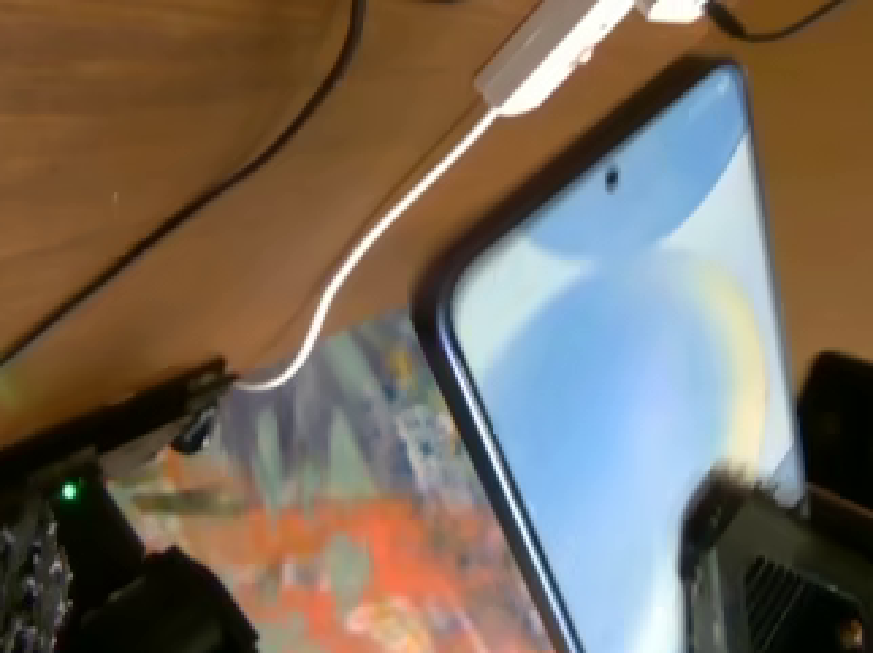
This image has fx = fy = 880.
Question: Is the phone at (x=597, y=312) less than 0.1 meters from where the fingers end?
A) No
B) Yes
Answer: B)

